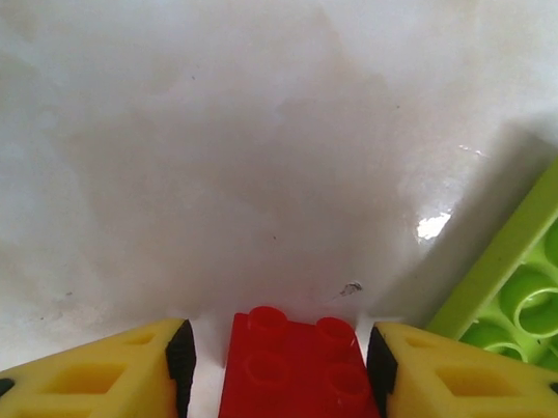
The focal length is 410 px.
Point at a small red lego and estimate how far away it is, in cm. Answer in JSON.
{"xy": [297, 382], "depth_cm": 8.1}
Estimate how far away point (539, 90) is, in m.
0.085
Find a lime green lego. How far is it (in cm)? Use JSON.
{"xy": [534, 302], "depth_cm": 9.1}
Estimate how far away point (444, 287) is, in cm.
10.0
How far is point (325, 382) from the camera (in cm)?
8.0
